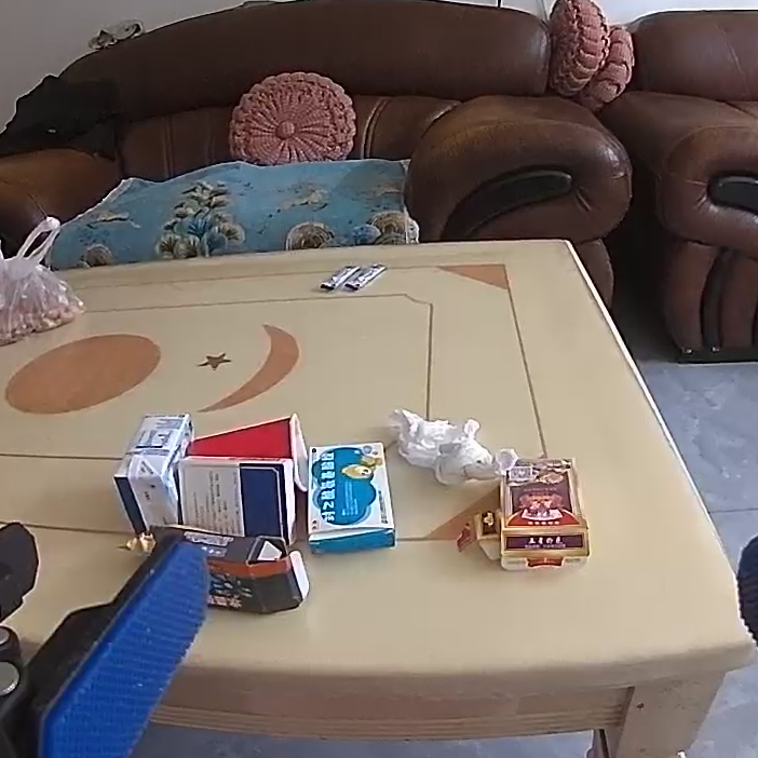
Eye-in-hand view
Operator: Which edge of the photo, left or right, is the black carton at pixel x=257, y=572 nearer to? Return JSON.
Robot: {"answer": "left"}
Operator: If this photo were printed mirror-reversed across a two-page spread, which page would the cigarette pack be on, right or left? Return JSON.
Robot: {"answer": "left"}
